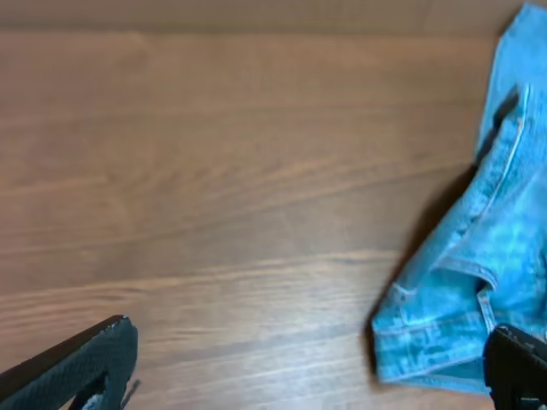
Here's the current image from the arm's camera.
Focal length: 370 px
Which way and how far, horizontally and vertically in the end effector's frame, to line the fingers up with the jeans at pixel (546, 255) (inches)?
9.5 inches to the right / 5.6 inches down

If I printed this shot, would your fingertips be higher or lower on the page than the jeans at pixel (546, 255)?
lower

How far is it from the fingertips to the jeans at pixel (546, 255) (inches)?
approximately 14.7 inches

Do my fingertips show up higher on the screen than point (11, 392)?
yes

